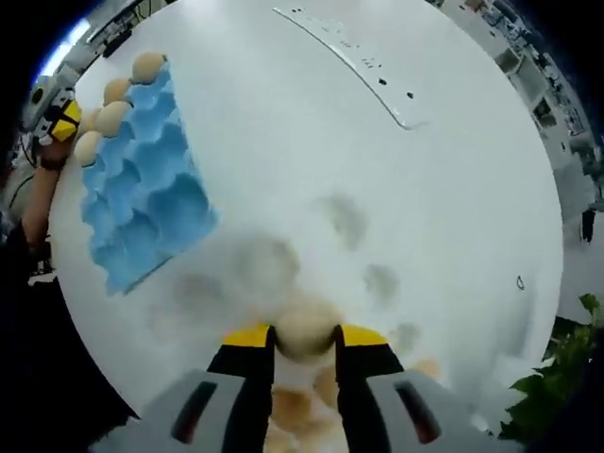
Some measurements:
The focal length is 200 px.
From the viewpoint, the spot at (467, 268) is farther than the spot at (147, 314) by approximately 46 mm.
As for the spot at (254, 136) and the spot at (152, 213), the farther away is the spot at (254, 136).
The photo places the spot at (192, 83) at a depth of 145 mm.
Seen from the camera, the spot at (263, 297) lies at a depth of 123 mm.
Taking depth into account, the spot at (147, 314) and the spot at (263, 297) are 105 mm apart.
